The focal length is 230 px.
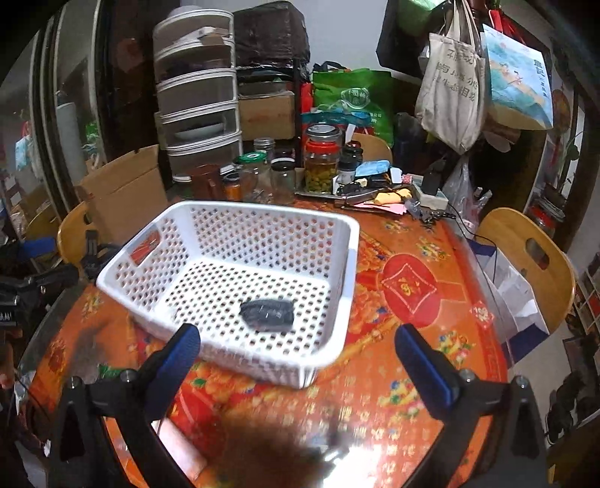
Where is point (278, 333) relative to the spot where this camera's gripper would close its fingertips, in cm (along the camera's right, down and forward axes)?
(-2.6, 6.4, 16.5)

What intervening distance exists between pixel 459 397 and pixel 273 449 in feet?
0.755

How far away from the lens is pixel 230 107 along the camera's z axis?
525 mm

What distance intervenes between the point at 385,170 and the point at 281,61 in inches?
27.28

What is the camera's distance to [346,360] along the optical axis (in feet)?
0.902

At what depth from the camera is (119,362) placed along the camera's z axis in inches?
9.91

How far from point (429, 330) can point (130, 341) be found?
47.5 cm

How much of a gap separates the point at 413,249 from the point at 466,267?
13.1 cm

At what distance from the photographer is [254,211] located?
1.102ft

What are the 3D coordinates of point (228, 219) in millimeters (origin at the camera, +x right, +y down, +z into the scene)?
(-112, -61, 358)

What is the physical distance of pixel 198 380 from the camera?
0.822 feet

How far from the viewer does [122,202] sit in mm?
436

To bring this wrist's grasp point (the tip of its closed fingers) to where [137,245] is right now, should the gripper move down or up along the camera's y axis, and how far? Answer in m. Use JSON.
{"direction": "up", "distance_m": 0.054}

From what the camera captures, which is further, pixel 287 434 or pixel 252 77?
pixel 252 77

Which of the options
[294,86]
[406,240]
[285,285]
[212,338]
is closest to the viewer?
[212,338]

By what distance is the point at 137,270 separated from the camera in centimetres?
28.3

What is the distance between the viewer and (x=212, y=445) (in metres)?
0.187

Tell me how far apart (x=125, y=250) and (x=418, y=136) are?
1.169 m

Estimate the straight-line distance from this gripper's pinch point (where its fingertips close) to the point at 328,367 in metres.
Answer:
0.178

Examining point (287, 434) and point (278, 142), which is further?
point (278, 142)

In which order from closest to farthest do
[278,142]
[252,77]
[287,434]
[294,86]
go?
[287,434] < [252,77] < [294,86] < [278,142]

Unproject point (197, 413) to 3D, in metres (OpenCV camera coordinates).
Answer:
(-0.124, 0.192, 0.216)

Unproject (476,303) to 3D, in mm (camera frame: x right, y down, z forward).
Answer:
(331, 85, 325)

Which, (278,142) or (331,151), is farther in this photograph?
(278,142)

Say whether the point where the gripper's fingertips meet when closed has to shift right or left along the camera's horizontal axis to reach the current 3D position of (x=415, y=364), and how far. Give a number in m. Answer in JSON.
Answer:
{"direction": "right", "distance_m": 0.048}

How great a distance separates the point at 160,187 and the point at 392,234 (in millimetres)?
612

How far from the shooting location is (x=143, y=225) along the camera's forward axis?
0.518m
